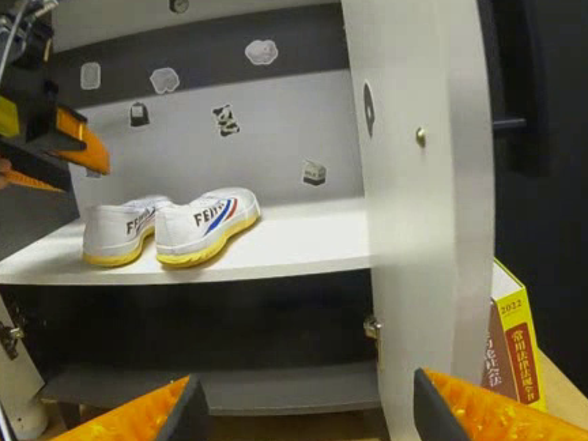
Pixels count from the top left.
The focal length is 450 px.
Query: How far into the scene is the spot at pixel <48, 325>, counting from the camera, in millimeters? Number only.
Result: 591
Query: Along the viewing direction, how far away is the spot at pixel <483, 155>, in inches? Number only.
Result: 5.2
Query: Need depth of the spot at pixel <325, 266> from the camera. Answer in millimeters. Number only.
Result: 424
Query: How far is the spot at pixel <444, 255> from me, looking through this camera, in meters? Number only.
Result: 0.160
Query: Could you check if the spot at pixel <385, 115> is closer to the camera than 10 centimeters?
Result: No.
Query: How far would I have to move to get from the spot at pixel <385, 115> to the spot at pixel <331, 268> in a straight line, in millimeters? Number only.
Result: 224
